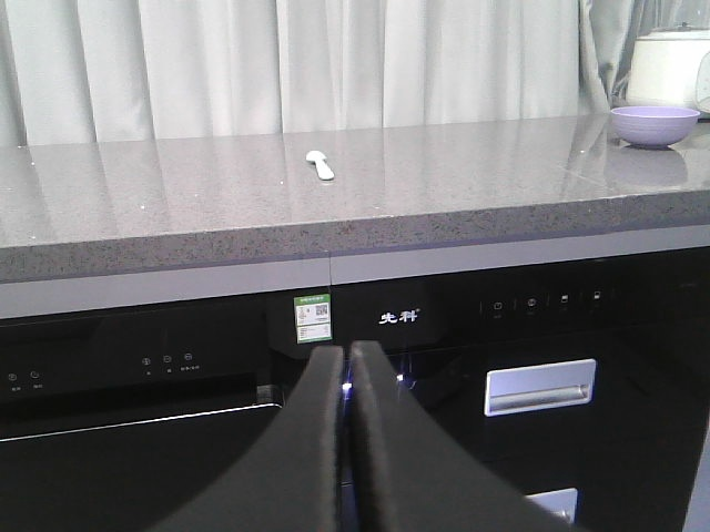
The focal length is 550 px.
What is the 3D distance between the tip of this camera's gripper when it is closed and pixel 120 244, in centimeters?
54.9

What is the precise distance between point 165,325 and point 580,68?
1.11 meters

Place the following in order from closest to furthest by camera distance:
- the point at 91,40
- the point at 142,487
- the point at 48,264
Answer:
the point at 48,264 < the point at 142,487 < the point at 91,40

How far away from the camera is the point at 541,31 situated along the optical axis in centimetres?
125.2

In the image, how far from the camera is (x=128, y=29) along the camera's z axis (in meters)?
1.12

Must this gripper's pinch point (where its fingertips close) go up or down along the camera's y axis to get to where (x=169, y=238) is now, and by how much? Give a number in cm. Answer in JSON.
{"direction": "up", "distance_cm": 3.5}

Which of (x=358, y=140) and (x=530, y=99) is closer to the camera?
(x=358, y=140)

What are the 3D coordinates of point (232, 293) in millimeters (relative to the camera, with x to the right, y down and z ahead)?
(-133, 60, 664)

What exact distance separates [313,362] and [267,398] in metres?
0.63

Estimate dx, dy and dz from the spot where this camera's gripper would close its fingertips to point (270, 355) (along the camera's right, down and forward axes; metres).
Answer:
(-0.093, 0.112, 0.584)

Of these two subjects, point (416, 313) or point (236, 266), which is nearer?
point (236, 266)

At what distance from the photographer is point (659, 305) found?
77.7 centimetres

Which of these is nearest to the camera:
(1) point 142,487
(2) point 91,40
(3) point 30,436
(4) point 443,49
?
(3) point 30,436

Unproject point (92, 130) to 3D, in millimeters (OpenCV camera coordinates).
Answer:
(-528, -239, 1174)

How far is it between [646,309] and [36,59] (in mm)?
1175

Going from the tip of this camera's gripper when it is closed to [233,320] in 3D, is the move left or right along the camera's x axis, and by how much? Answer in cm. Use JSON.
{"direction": "left", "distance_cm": 13.5}

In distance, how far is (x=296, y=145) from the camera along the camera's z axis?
1.08 m

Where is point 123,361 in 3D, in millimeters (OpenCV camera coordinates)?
(-265, 143, 672)

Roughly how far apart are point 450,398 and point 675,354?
0.34 m

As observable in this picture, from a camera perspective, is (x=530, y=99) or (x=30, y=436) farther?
(x=530, y=99)

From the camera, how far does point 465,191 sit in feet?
2.41

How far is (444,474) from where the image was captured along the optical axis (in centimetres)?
7.3

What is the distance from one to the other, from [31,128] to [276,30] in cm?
54.5

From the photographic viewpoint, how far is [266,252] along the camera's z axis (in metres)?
0.64

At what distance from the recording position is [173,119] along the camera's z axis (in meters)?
1.19

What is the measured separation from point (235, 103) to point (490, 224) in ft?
2.36

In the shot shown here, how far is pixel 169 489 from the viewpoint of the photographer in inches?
29.08
